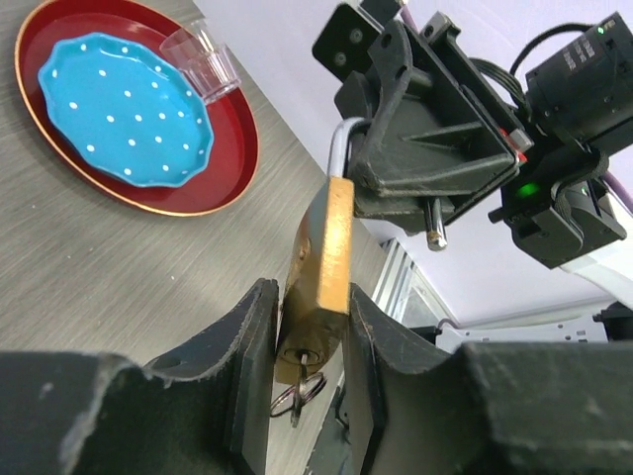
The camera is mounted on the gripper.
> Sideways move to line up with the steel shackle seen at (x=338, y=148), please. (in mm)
12 millimetres to the right to line up with the steel shackle seen at (x=338, y=148).
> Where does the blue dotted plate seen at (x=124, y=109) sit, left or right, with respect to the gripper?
Pretty sure it's left.
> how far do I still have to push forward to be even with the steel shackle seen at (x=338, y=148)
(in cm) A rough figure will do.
That'd be 4 centimetres.
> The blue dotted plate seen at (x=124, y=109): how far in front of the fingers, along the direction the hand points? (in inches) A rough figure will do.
Around 13 inches to go.
